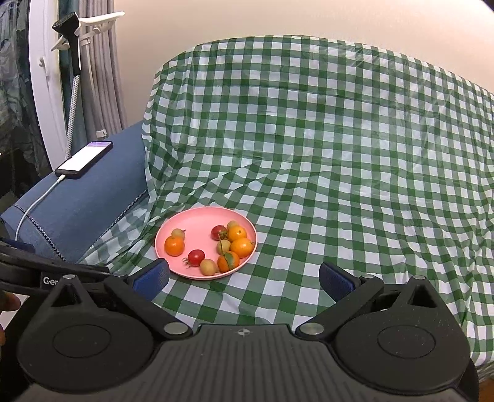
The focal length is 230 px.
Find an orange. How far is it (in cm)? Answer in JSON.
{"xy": [242, 247], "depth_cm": 41.0}
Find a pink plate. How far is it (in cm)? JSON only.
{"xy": [198, 222], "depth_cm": 50.2}
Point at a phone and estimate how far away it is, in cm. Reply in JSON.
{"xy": [85, 158], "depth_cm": 41.7}
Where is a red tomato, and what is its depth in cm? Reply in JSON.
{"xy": [196, 256], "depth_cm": 40.0}
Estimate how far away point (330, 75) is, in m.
0.614
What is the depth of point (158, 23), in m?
0.747
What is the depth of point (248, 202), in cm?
57.7
